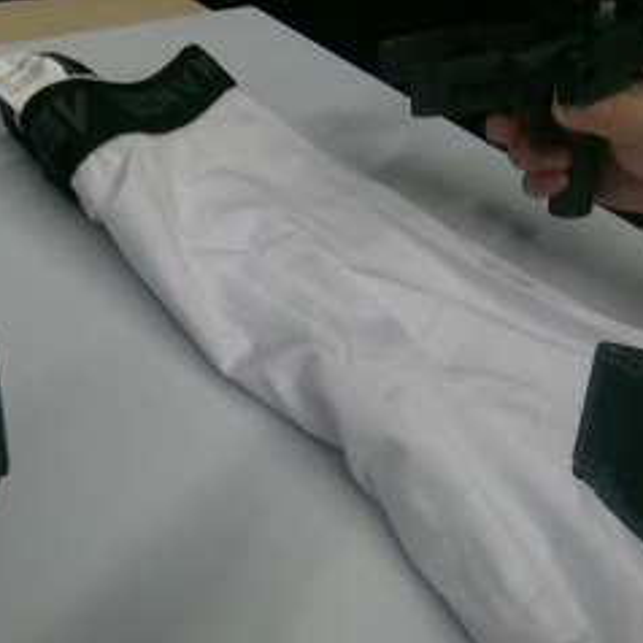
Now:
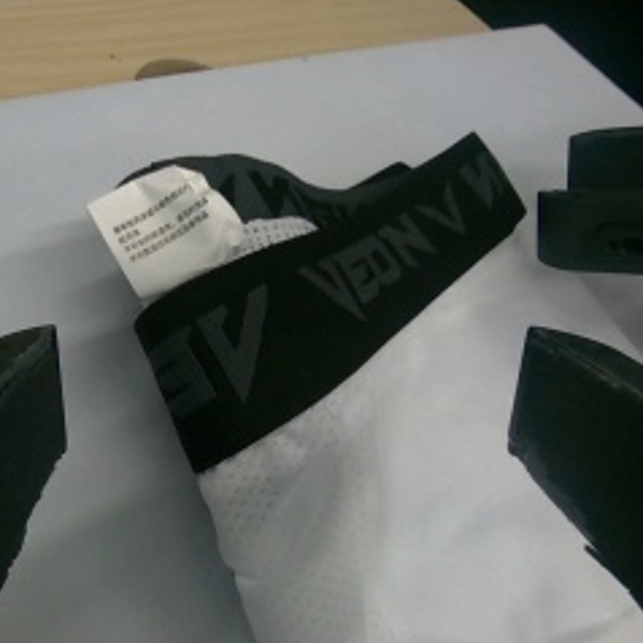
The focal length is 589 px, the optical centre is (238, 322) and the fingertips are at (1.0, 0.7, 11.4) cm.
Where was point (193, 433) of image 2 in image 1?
[60, 156]
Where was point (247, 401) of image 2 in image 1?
[84, 133]
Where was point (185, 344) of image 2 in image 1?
[48, 114]
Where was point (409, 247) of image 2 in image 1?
[168, 100]
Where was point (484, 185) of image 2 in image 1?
[206, 68]
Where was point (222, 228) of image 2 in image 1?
[54, 73]
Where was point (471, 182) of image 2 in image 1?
[197, 66]
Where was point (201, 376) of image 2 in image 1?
[59, 126]
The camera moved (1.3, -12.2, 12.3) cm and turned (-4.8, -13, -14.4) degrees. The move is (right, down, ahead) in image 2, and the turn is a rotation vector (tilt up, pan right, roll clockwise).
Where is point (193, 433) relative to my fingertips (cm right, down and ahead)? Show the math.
Same point in image 1: (60, 156)
Lens distortion: small
Corrected for the turn = (60, 156) rotated by (4.8, 13, 14.4) degrees = (246, 85)
Parallax in y = 85 - 433 = -348 px
Pixels from centre = 85 - 322 = -237 px
Depth = (focal length * move down - pixels from centre * move ahead) / parallax = (589 * (-12.2) - (-237) * 12.3) / (-348) = (-7185.8 - (-2915.1)) / (-348) = -4270.7 / (-348) = 12.3 cm
Right of the camera = (x - centre x) * depth / focal length = (193 - 238) * 12.3 / 589 = -0.9 cm
Down from the camera = (y - centre y) * depth / focal length = (433 - 322) * 12.3 / 589 = 2.3 cm
Offset = (right, down, depth) - fingertips = (-0.9, 2.3, 12.3) - (1.0, 0.7, 11.4) = (-1.9, 1.6, 0.9) cm
Between the fingers? no
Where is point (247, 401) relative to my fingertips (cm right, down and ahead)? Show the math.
Same point in image 1: (84, 133)
Lens distortion: small
Corrected for the turn = (84, 133) rotated by (4.8, 13, 14.4) degrees = (275, 66)
Parallax in y = 66 - 401 = -335 px
Pixels from centre = 66 - 322 = -256 px
Depth = (focal length * move down - pixels from centre * move ahead) / parallax = (589 * (-12.2) - (-256) * 12.3) / (-335) = (-7185.8 - (-3148.8)) / (-335) = -4037 / (-335) = 12.1 cm
Right of the camera = (x - centre x) * depth / focal length = (247 - 238) * 12.1 / 589 = 0.2 cm
Down from the camera = (y - centre y) * depth / focal length = (401 - 322) * 12.1 / 589 = 1.6 cm
Offset = (right, down, depth) - fingertips = (0.2, 1.6, 12.1) - (1.0, 0.7, 11.4) = (-0.8, 0.9, 0.7) cm
Between the fingers? maybe
